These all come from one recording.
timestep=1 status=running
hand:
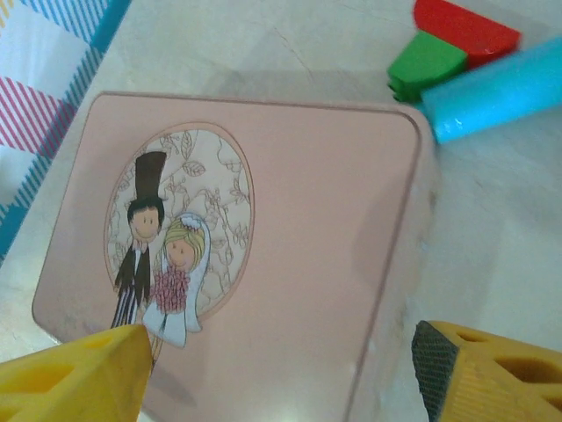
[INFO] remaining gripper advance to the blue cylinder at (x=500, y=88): 117 mm.
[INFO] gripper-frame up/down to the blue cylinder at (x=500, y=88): Up: 52 mm.
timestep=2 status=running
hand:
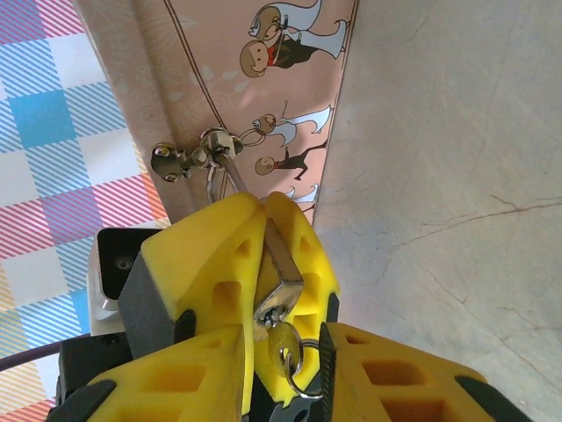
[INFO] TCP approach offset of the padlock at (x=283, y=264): 13 mm.
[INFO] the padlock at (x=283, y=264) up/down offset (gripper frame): Up: 16 mm.
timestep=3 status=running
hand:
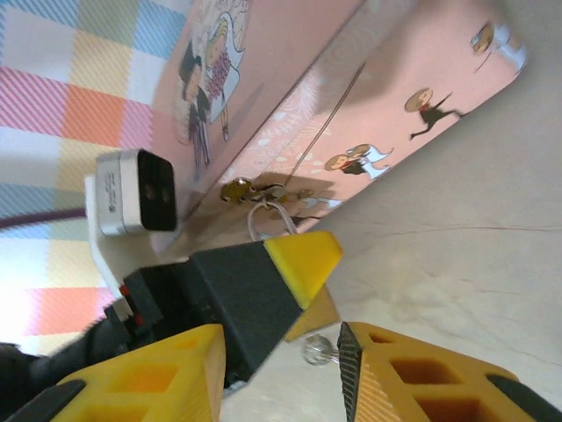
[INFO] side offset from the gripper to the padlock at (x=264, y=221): Left: 9 mm.
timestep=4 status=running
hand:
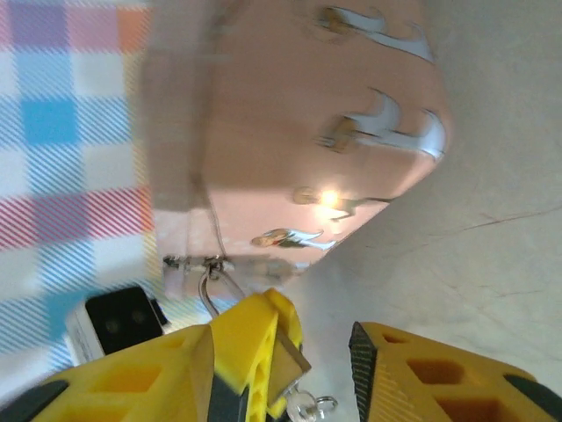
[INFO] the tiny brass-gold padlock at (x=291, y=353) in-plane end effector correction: Right: 5 mm and down: 54 mm.
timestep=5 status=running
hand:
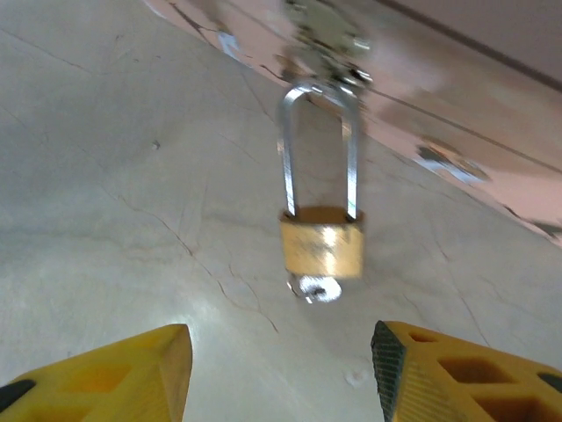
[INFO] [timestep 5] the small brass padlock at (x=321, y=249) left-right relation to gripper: Right.
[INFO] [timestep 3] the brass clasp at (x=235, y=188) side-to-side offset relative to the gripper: Left: 23 mm.
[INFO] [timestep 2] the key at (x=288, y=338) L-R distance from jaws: Right: 2 mm.
